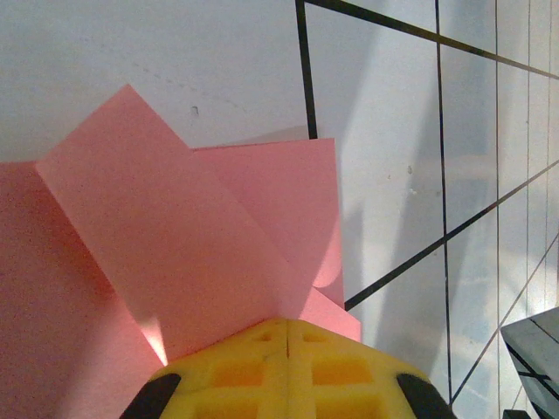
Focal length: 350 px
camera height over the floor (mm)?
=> approximately 69 mm
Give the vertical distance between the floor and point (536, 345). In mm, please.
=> approximately 50 mm
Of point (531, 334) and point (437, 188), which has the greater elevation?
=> point (531, 334)
